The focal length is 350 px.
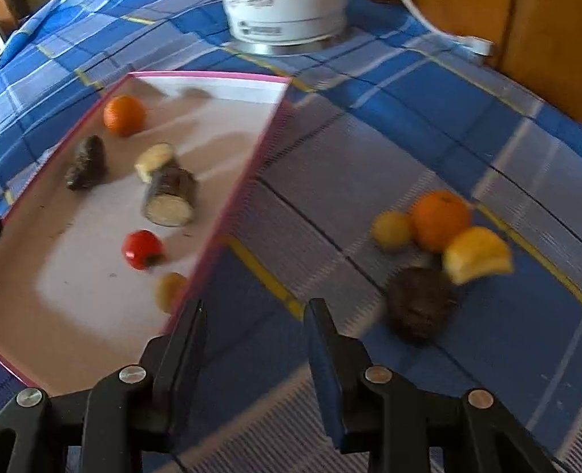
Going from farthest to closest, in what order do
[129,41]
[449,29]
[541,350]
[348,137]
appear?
[129,41] → [449,29] → [348,137] → [541,350]

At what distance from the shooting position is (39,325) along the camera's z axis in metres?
0.198

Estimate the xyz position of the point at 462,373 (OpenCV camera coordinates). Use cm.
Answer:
(10.4, 8.3, 18.2)

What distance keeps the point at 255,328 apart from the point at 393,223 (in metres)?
0.106

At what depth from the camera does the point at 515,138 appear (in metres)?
0.279

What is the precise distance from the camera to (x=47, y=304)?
0.207 meters

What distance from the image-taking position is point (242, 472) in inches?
6.11

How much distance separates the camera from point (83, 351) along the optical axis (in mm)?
189

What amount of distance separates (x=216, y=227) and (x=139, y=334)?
0.082 m

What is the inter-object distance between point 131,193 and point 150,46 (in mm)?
276

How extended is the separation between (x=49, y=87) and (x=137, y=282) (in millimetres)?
411

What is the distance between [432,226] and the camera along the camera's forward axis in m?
0.207

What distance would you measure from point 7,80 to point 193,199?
23.44 inches

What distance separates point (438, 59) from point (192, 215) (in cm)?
32.8

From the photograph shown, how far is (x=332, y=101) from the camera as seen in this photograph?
0.306 metres

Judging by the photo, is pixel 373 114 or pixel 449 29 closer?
pixel 373 114

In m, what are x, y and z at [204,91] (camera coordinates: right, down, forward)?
(-0.084, -0.144, 0.318)

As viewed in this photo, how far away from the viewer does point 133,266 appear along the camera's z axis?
20.9 cm

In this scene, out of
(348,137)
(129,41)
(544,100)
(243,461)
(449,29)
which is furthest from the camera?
(129,41)

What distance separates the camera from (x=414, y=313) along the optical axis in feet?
0.597

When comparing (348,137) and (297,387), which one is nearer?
(297,387)

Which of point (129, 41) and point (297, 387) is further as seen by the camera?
point (129, 41)

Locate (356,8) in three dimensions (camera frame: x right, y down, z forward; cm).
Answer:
(10.5, -33.0, 43.1)
